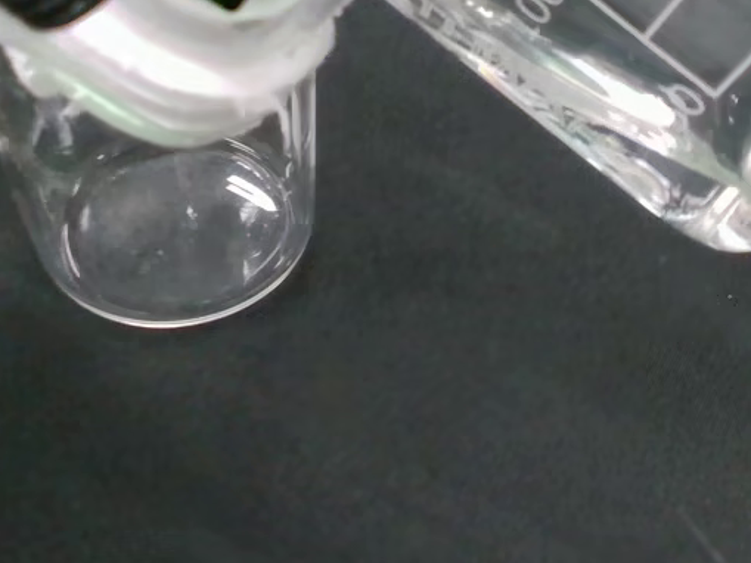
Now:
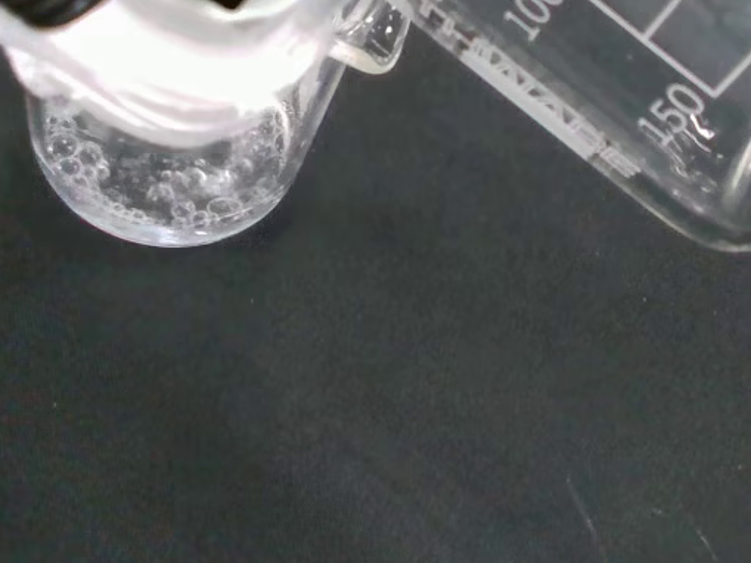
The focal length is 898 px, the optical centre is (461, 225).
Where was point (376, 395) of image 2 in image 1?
[432, 445]
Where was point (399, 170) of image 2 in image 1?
[422, 213]
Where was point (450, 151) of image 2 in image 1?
[475, 186]
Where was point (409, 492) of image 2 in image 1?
[487, 549]
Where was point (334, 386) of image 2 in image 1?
[382, 443]
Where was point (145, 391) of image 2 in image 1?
[170, 477]
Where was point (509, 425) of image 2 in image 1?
[595, 456]
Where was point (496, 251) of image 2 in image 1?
[544, 275]
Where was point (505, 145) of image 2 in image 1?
[534, 171]
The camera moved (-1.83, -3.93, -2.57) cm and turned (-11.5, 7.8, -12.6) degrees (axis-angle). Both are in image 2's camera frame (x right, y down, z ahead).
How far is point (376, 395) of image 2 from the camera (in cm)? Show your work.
Same point in image 1: (432, 445)
Lens distortion: small
With the camera's turn undone = (432, 445) rotated by (11.5, -7.8, 12.6) degrees = (284, 239)
Disparity in y = 239 − 395 = -156 px
Pixels from centre = 239 − 225 = 14 px
Depth = (focal length × move down − pixels from centre × move ahead) / disparity = (898 × (-3.93) − 14 × (-2.57)) / (-156) = (-3529.14 − (-35.98)) / (-156) = -3493.16 / (-156) = 22.4 cm
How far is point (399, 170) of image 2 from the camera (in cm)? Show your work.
Same point in image 1: (422, 213)
Lens distortion: small
With the camera's turn undone = (422, 213) rotated by (11.5, -7.8, 12.6) degrees = (320, 7)
Disparity in y = 7 − 170 = -163 px
Pixels from centre = 7 − 225 = -218 px
Depth = (focal length × move down − pixels from centre × move ahead) / disparity = (898 × (-3.93) − (-218) × (-2.57)) / (-163) = (-3529.14 − 560.26) / (-163) = -4089.4 / (-163) = 25.1 cm
